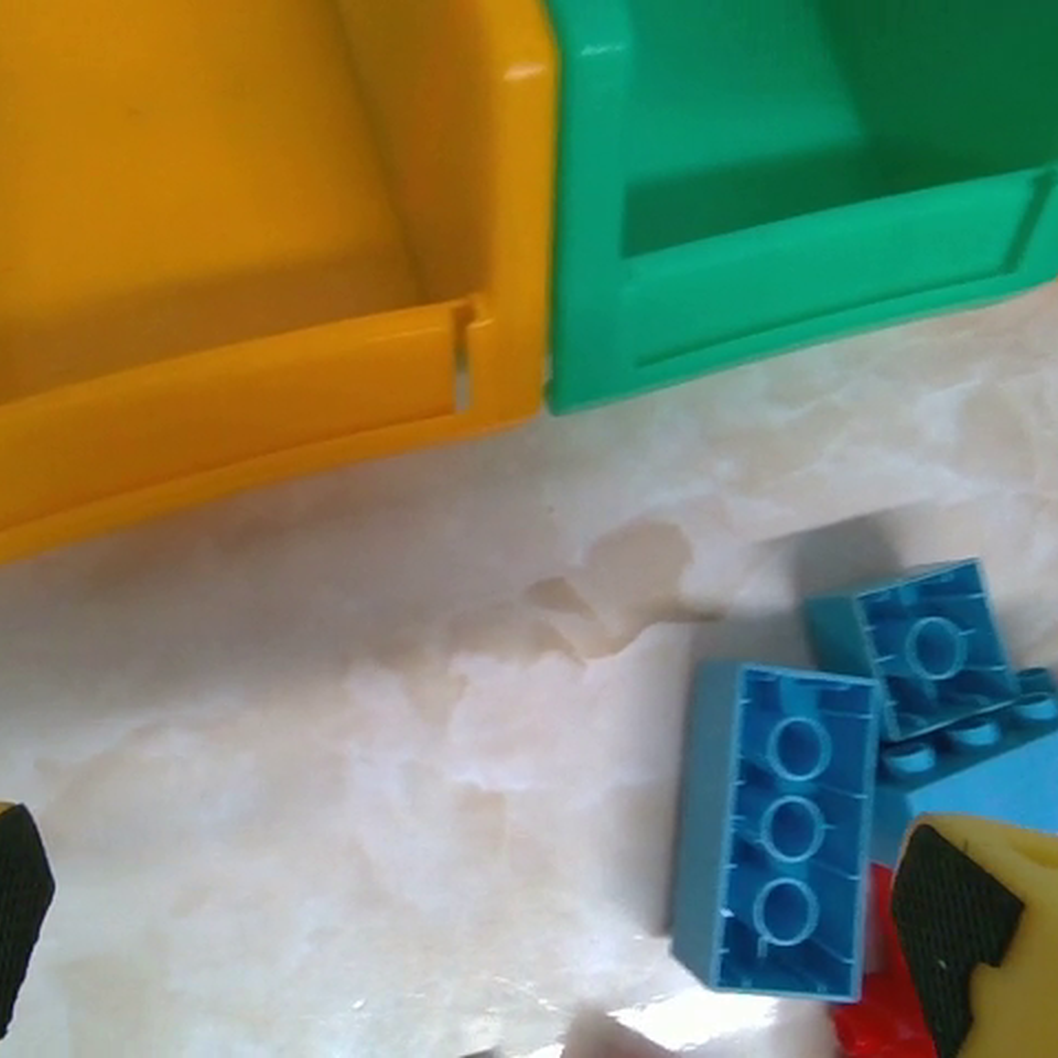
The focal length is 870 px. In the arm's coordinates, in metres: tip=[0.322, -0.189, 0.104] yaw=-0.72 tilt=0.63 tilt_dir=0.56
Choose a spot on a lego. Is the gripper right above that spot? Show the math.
Lego: pixel (1039, 765)
Where the gripper would land: (376, 762)
Gap right in the image ~ 0.130 m
Gap up in the image ~ 0.000 m
Image right, in the arm's axes = (cos(yaw), sin(yaw)) = (cos(-0.72), sin(-0.72)) = (0.752, -0.659)
Image up, in the arm's axes = (-sin(yaw), cos(yaw)) = (0.659, 0.752)
Move = gap right * image right + gap up * image up = 0.130 * (0.752, -0.659) + 0.000 * (0.659, 0.752) = (0.098, -0.086) m
New position = tip + move = (0.322, -0.189) + (0.098, -0.086) = (0.420, -0.275) m
Distance to move = sqrt(0.098**2 + (-0.086)**2) = 0.130 m
Lined up (within 0.02 m)? 0.130 >= 0.02, so no
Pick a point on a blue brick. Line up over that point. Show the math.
Blue brick: pixel (779, 750)
Where the gripper would land: (376, 762)
Gap right in the image ~ 0.083 m
Gap up in the image ~ 0.002 m
Image right, in the arm's axes = (cos(yaw), sin(yaw)) = (cos(-0.72), sin(-0.72)) = (0.752, -0.659)
Image up, in the arm's axes = (-sin(yaw), cos(yaw)) = (0.659, 0.752)
Move = gap right * image right + gap up * image up = 0.083 * (0.752, -0.659) + 0.002 * (0.659, 0.752) = (0.064, -0.053) m
New position = tip + move = (0.322, -0.189) + (0.064, -0.053) = (0.386, -0.242) m
Distance to move = sqrt(0.064**2 + (-0.053)**2) = 0.083 m
Already lined up (within 0.02 m)? 0.083 >= 0.02, so no
